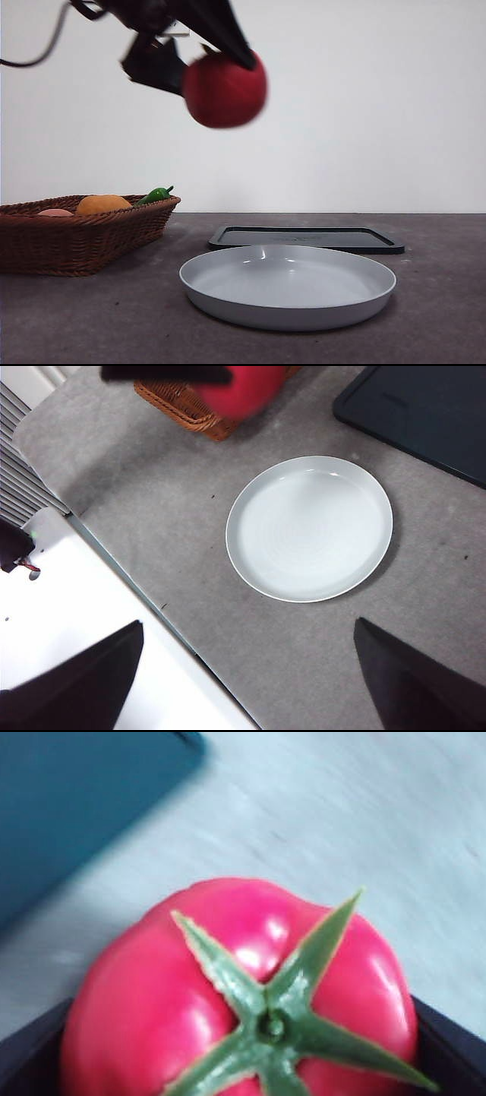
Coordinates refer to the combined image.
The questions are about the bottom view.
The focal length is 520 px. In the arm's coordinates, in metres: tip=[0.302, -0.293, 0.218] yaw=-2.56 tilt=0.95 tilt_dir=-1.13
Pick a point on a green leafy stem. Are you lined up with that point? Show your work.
Green leafy stem: at (269, 1026)
Going straight down, the gripper lands at: (244, 1010)
Offset right in the image ≈ 0.000 m
Offset up in the image ≈ -0.011 m
Image right, in the arm's axes = (cos(yaw), sin(yaw)) = (cos(-2.56), sin(-2.56)) = (-0.836, -0.549)
Image up, in the arm's axes = (-sin(yaw), cos(yaw)) = (0.549, -0.836)
Move = offset right · image right + offset up · image up = 0.000 · (-0.836, -0.549) + (-0.011) · (0.549, -0.836) = (-0.006, 0.009) m
Target = tip + move = (0.302, -0.293) + (-0.006, 0.009) = (0.296, -0.284) m
Distance to move = √((-0.006)² + 0.009²) = 0.011 m
Lined up (within 0.02 m)? 0.011 < 0.02, so yes
